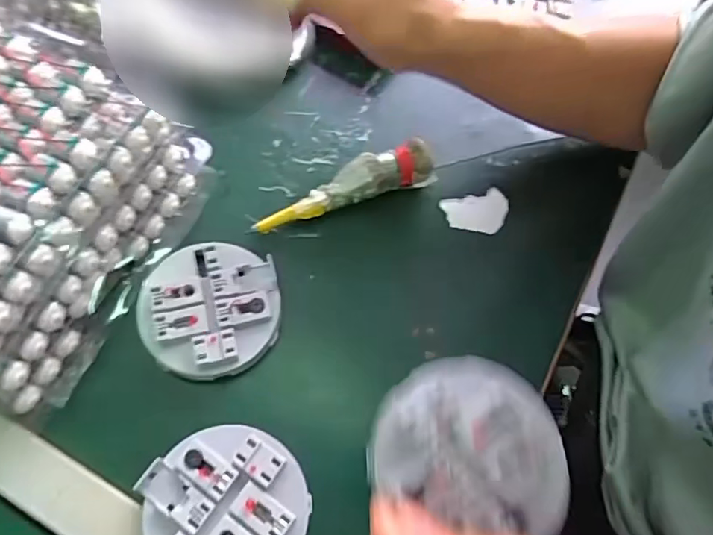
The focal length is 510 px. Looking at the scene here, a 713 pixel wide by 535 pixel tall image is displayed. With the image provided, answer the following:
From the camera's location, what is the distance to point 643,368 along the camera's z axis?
0.372 m

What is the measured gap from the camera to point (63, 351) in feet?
1.153

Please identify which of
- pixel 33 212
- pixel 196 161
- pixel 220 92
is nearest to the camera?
pixel 33 212

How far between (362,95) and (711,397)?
35.3 centimetres

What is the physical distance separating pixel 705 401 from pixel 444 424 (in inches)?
5.40

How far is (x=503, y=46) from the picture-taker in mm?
370

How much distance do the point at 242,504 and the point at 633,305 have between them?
32.0 cm

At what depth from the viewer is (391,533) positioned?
244 mm

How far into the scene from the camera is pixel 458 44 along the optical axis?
1.184 ft

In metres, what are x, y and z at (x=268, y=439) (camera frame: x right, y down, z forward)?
(-0.060, 0.115, 0.331)

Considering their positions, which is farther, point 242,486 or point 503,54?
point 503,54

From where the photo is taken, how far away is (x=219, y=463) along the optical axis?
31.8 cm

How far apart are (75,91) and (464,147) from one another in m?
0.313

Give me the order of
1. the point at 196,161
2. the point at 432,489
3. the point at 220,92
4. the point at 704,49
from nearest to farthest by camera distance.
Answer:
the point at 432,489, the point at 704,49, the point at 196,161, the point at 220,92

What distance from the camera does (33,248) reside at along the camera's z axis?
31.6 centimetres

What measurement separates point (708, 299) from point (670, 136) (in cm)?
12.8

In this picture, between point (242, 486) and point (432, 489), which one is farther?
point (242, 486)

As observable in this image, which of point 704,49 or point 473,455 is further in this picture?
point 704,49

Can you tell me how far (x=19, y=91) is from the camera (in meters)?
0.351

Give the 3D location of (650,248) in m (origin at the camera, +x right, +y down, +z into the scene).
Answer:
(0.217, -0.012, 0.412)

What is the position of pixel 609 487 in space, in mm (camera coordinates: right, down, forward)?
(175, 156, 372)

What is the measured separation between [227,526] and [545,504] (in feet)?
0.602

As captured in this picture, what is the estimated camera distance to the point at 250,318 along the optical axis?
1.193 feet
